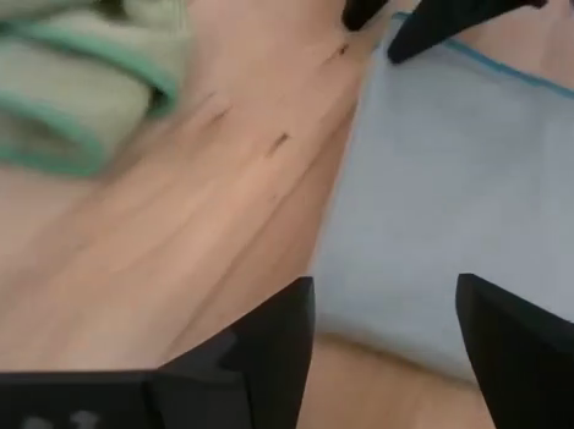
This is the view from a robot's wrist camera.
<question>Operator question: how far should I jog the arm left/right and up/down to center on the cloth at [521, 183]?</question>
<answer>7.4 centimeters right, then 0.8 centimeters up</answer>
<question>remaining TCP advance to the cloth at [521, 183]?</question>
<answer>roughly 9.0 centimeters</answer>
